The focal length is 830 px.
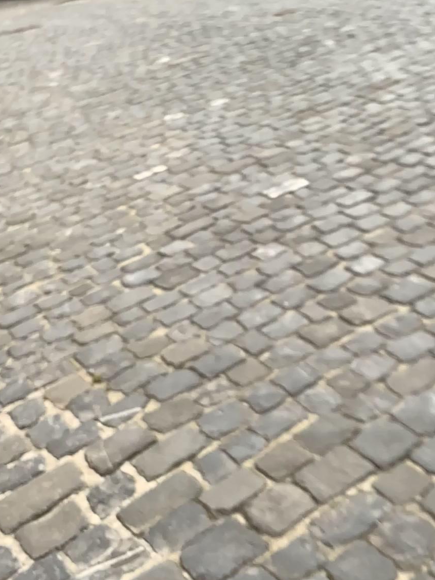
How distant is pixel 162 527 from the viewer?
2.02 metres

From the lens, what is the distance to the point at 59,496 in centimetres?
220

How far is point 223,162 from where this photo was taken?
4.42 metres

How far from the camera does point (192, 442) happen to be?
228 cm

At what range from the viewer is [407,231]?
3201 mm

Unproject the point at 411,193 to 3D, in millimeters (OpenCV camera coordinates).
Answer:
(836, -416, 3542)

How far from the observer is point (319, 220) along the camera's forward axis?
136 inches

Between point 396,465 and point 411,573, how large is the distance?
340mm

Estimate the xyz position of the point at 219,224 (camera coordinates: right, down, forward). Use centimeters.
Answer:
(1, -29, 362)

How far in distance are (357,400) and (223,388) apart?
1.35 feet

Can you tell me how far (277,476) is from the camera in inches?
82.5

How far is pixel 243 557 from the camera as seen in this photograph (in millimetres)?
1874

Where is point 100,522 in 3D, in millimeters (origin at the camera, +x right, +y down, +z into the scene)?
(-289, 578, 2074)

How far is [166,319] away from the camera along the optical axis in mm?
2935
